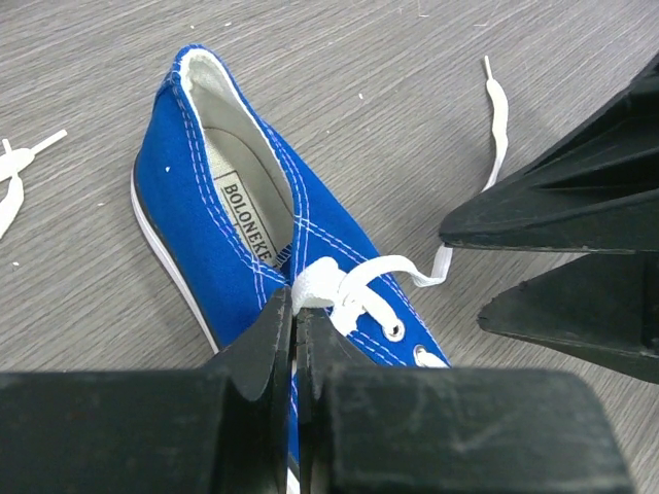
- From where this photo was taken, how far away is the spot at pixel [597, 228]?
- 13.6 cm
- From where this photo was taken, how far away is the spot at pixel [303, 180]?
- 17.5 cm
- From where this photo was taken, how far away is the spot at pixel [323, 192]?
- 17.9 cm
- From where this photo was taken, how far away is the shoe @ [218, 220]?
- 16.6 cm
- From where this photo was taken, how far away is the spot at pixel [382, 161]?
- 26.8 cm
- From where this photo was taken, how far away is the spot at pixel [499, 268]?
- 27.1 cm
